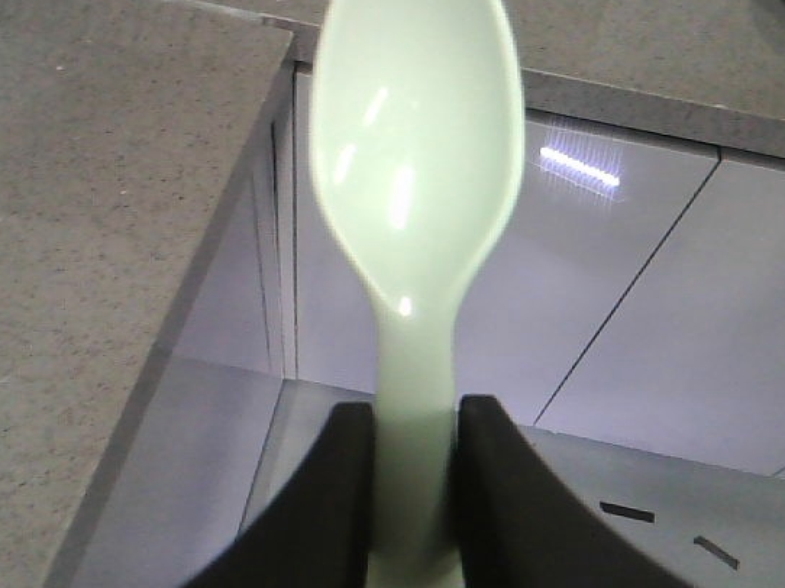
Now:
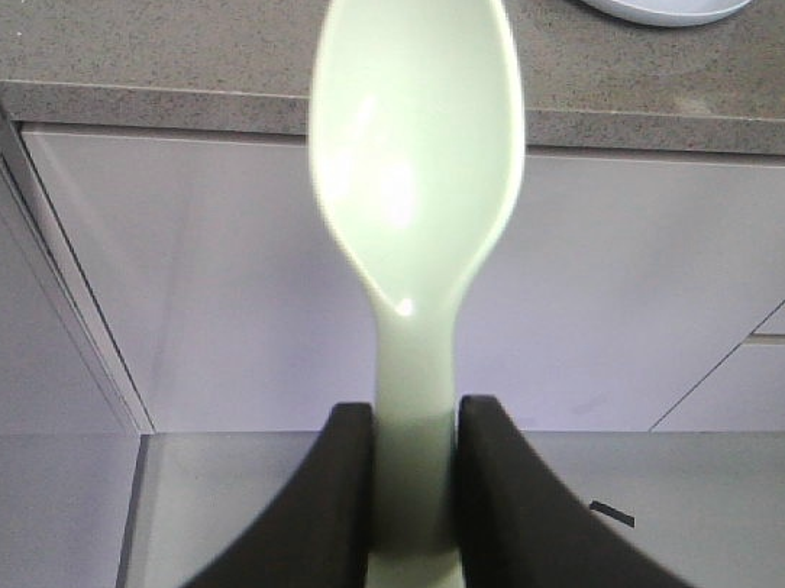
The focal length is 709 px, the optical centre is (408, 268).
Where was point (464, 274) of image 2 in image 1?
moved
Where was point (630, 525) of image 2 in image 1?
[733, 567]
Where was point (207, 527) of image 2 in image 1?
hidden
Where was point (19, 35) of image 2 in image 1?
out of view
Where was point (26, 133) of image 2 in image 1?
[299, 75]
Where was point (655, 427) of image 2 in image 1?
[779, 474]
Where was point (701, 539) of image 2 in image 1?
out of view
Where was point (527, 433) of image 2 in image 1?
[641, 456]
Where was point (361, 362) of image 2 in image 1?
[509, 347]
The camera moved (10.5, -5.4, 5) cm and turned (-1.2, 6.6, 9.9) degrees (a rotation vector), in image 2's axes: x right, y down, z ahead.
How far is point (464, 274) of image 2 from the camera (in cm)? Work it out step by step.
In image 1: it moved, so can't triangulate
Depth ≈ 13.0 cm
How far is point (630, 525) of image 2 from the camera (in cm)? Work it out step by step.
In image 1: (733, 567)
Lens distortion: small
With the camera's turn undone = (733, 567) rotated by (1.2, -6.6, -9.9) degrees = (679, 486)
Disparity in x = 679 - 630 = 49 px
Pixels from centre = 679 - 408 = 271 px
Depth = (focal length * move right - pixels from centre * move ahead) / disparity = (709 * 10.5 - 271 * 5) / 49 = (7444.5 - 1355) / 49 = 6089.5 / 49 = 124.3 cm
